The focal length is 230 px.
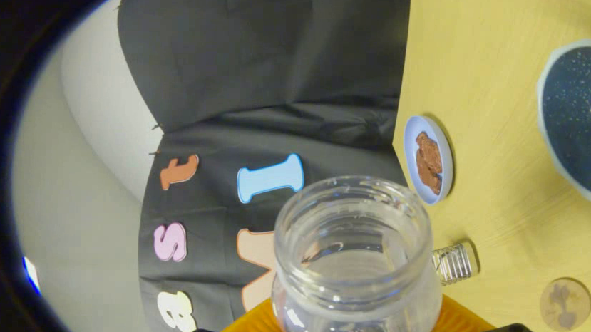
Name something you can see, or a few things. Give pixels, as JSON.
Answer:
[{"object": "bottle", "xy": [354, 263]}]

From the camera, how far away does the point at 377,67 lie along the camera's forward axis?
38.97 inches

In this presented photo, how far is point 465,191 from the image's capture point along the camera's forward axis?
1.092 ft

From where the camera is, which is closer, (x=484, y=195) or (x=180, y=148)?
(x=484, y=195)

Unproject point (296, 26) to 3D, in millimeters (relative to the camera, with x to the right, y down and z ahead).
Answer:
(-54, -783, 962)

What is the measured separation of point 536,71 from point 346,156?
816mm

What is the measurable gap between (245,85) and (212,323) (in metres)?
1.332

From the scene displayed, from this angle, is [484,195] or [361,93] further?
[361,93]

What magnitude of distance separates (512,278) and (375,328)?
0.307 m

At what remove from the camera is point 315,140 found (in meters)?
1.053

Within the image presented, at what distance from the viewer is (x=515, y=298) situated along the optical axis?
0.539 feet

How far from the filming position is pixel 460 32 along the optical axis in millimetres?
250

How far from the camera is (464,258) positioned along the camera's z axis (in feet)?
0.949

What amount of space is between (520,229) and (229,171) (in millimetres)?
1150

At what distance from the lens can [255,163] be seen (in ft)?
3.650

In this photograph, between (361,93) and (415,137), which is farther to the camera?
(361,93)

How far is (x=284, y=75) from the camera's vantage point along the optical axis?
3.807ft

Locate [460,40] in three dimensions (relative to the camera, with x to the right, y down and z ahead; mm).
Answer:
(241, -253, 260)
